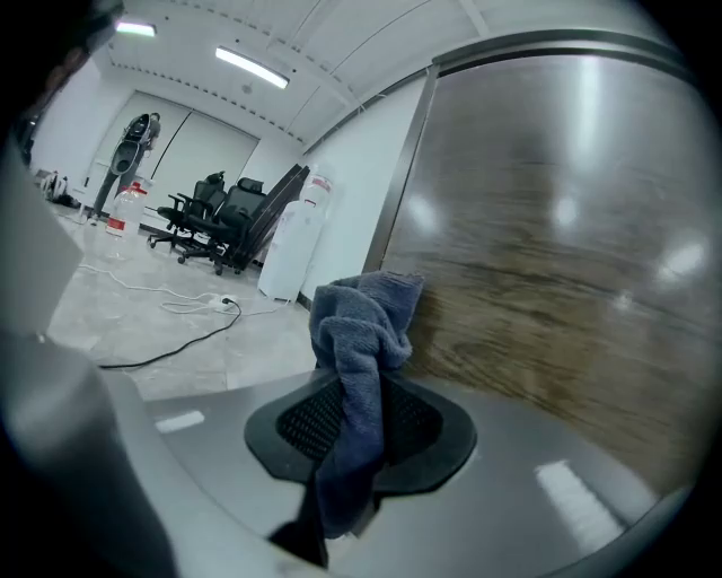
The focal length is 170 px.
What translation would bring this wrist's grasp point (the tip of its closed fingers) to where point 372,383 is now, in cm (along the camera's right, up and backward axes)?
(1.1, -0.3, 1.7)

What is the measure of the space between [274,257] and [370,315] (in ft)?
4.437

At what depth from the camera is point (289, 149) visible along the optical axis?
2.699 m

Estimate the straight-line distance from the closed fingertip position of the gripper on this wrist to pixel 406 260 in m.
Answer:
0.079

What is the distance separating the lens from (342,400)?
9.2 cm

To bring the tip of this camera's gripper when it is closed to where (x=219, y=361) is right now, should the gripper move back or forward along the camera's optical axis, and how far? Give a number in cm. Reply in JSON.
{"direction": "forward", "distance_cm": 28.8}

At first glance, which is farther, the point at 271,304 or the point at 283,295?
the point at 283,295

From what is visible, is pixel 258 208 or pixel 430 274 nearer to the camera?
pixel 430 274

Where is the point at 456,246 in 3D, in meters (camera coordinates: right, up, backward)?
(0.054, 0.023, -0.093)

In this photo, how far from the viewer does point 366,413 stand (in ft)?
0.292

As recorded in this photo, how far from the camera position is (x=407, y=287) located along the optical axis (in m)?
0.110

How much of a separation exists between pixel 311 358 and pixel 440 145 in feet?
2.428

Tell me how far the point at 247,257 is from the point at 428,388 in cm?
245.1

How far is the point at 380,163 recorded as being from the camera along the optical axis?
3.607ft

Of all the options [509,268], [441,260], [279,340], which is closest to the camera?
[509,268]

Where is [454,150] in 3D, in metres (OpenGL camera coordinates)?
(0.068, 0.105, -0.102)

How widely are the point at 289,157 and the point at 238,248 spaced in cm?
236.7

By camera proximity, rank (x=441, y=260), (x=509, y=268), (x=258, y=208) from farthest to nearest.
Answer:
(x=258, y=208)
(x=441, y=260)
(x=509, y=268)

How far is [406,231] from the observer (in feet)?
0.387

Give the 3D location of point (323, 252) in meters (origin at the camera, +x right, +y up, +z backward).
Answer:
(-0.345, 0.268, -1.325)

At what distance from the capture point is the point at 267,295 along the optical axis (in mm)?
1206

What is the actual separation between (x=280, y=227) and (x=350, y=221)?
1.979ft

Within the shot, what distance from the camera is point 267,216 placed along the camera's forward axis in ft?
6.278

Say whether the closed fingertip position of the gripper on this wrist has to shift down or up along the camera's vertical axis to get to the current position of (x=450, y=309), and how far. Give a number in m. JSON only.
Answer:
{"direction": "up", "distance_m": 0.039}

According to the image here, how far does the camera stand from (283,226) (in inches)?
49.05

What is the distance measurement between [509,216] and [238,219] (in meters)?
2.035

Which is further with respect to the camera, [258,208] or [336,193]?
[258,208]
